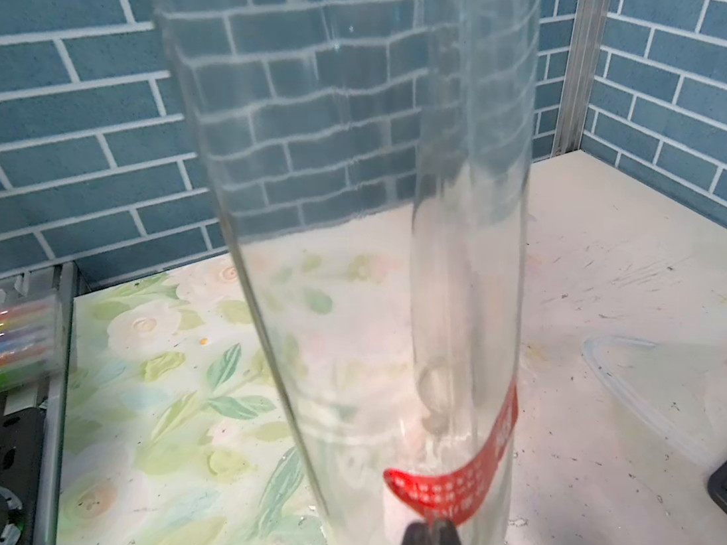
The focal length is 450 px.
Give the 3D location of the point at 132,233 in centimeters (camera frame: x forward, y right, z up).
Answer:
(55.9, -26.2, 4.1)

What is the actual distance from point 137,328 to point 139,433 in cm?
12.0

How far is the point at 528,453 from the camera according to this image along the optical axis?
32.2 cm

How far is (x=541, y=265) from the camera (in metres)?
0.49

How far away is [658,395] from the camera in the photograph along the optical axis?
0.35 meters

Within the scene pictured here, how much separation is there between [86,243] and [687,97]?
76.5cm

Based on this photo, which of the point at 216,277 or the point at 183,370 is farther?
the point at 216,277

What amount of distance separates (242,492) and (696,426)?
0.35m

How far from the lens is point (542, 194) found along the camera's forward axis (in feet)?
2.00

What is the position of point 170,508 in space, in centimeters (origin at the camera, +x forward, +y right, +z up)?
(32.3, -13.0, -15.2)

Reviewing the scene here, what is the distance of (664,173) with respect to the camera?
2.007ft

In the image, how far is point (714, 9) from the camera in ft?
1.64

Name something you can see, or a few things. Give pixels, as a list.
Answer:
- narrow red label (465,483)

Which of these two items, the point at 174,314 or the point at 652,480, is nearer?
the point at 652,480

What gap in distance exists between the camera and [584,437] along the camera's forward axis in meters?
0.33

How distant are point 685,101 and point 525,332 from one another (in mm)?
412

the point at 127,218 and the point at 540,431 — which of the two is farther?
the point at 127,218

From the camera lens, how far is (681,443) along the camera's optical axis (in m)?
0.31
